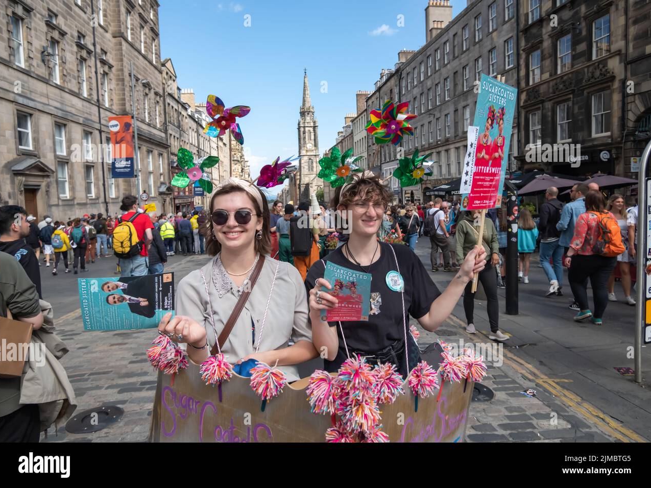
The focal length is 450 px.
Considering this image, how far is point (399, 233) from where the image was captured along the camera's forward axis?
1078cm

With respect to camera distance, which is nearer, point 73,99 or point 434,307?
point 434,307

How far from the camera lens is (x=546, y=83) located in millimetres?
22614

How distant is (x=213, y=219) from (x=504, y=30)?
96.7ft

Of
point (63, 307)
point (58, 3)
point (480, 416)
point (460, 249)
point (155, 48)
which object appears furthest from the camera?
point (155, 48)

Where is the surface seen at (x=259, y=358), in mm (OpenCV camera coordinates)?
(-313, 537, 2132)

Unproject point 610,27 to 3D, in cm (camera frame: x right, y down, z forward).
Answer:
(1145, -869, 1824)

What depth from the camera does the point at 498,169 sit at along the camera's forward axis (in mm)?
3166

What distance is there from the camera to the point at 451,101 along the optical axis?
35112 millimetres

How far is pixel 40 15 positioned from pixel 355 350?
24690mm

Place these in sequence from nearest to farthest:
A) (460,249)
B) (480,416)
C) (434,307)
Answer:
(434,307), (480,416), (460,249)

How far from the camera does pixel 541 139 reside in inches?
908

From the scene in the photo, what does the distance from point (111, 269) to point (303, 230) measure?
9.88 meters

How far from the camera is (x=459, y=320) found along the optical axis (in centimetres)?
768

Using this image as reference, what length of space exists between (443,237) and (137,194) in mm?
22312

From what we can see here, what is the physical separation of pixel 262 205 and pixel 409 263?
0.91 m

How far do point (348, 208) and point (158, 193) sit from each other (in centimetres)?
3564

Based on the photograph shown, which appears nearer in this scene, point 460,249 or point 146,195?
point 460,249

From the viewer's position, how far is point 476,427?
3.86 m

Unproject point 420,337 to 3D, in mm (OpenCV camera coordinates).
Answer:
(1377, 1353, 6581)

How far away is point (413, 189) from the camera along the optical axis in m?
42.5

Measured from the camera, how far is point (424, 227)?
1055 inches

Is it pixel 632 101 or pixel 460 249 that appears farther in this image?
pixel 632 101
